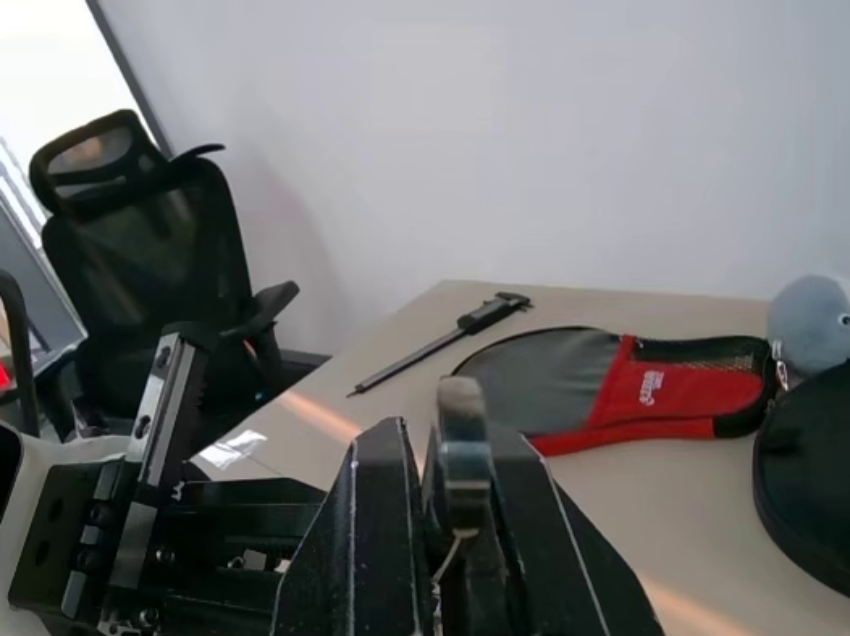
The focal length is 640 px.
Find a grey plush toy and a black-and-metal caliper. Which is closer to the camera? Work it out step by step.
Grey plush toy: pixel (824, 315), depth ≈ 42.8 cm
Black-and-metal caliper: pixel (443, 338), depth ≈ 73.9 cm
Compare the depths: 42.8 < 73.9
Answer: grey plush toy
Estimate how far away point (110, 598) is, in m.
0.159
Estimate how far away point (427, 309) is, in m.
0.834
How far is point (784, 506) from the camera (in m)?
0.358
